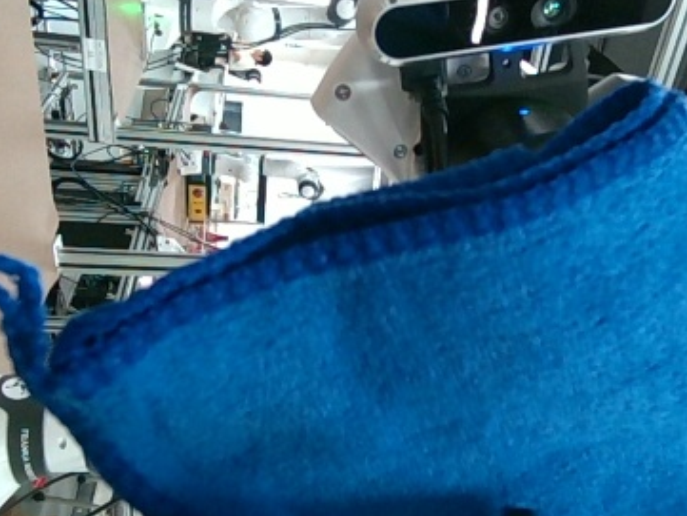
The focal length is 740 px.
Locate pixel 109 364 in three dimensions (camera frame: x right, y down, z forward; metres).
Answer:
(-0.037, 0.017, 0.124)

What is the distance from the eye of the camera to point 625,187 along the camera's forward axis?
0.131 m

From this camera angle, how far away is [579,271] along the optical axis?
0.438 feet

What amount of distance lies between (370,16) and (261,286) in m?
0.156

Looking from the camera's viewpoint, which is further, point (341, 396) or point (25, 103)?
point (25, 103)

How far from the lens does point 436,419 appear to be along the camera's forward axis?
0.138m

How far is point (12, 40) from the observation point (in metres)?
1.223

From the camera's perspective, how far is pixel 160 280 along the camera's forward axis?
0.425 feet

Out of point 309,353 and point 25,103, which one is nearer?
point 309,353

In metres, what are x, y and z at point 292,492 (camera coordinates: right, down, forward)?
(-0.009, 0.043, 0.136)

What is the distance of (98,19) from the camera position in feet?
6.414

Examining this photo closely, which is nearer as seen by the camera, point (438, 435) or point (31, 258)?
point (438, 435)

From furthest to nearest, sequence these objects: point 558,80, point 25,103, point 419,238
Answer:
point 25,103 → point 558,80 → point 419,238

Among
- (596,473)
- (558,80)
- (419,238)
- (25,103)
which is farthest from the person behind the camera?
(25,103)

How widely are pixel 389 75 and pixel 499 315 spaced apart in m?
0.176

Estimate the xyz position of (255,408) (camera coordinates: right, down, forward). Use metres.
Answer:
(-0.015, 0.027, 0.132)

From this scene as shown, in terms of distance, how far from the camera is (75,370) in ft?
0.403

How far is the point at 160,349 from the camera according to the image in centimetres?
12.7

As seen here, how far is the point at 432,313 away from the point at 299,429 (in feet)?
0.104

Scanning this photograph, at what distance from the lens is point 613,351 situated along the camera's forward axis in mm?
142

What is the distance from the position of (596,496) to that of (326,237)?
0.274 feet

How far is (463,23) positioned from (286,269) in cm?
16.5
